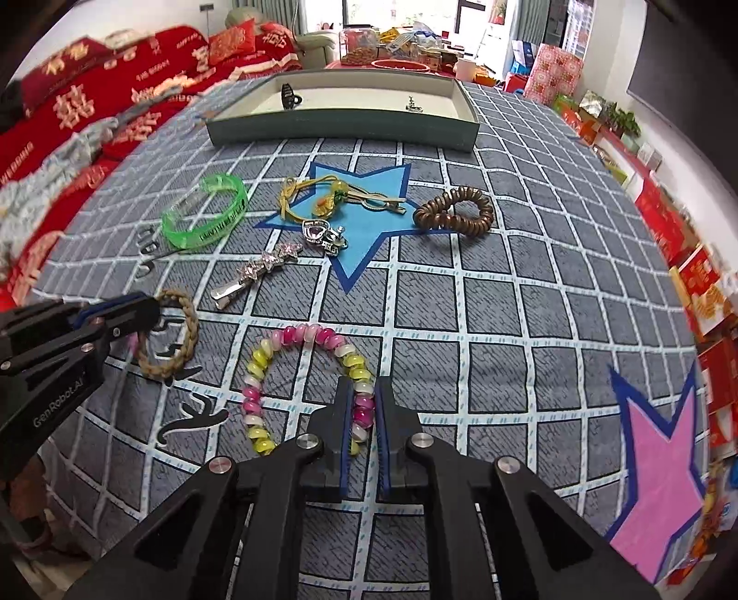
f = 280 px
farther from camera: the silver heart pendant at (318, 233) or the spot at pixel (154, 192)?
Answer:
the spot at pixel (154, 192)
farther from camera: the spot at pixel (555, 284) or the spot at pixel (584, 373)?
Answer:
the spot at pixel (555, 284)
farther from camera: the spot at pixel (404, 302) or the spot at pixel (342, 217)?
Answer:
the spot at pixel (342, 217)
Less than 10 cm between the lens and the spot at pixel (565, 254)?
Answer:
nope
